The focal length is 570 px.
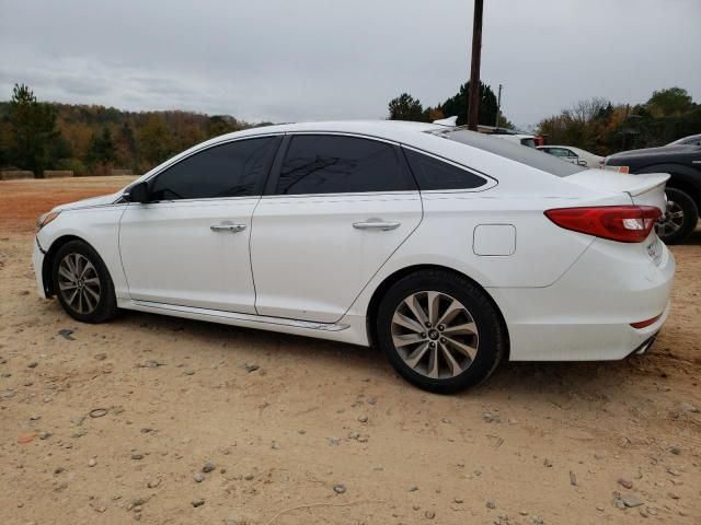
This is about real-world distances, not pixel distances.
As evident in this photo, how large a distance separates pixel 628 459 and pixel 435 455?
895 millimetres

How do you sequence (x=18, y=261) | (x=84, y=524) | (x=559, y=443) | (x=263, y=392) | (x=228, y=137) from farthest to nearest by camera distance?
(x=18, y=261), (x=228, y=137), (x=263, y=392), (x=559, y=443), (x=84, y=524)

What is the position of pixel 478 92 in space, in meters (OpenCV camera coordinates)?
(3.46, -4.62, 15.35)

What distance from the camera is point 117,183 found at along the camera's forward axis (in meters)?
23.6

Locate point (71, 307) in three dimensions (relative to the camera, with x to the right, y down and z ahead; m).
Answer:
(-2.29, 0.37, 4.66)

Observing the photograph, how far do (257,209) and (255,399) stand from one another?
1217mm

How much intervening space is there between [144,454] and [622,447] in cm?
233

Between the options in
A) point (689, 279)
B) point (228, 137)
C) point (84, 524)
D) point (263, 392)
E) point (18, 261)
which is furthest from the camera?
point (18, 261)

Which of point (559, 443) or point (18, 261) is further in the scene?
point (18, 261)

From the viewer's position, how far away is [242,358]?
394 cm

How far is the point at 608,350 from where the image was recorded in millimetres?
2896

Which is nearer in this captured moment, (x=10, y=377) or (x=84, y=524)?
(x=84, y=524)

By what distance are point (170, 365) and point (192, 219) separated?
40.2 inches

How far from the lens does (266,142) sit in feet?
12.8

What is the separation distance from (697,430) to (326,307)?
6.88ft

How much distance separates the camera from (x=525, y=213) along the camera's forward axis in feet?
9.61

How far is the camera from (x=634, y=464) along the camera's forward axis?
2615mm

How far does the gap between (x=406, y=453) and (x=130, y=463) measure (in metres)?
1.32

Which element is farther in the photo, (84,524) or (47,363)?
(47,363)

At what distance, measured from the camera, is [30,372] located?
376cm

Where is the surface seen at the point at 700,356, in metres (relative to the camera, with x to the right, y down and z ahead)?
(2.33, 0.62, 3.76)

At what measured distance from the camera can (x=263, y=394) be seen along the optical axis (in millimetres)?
3406

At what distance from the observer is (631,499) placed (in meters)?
2.38
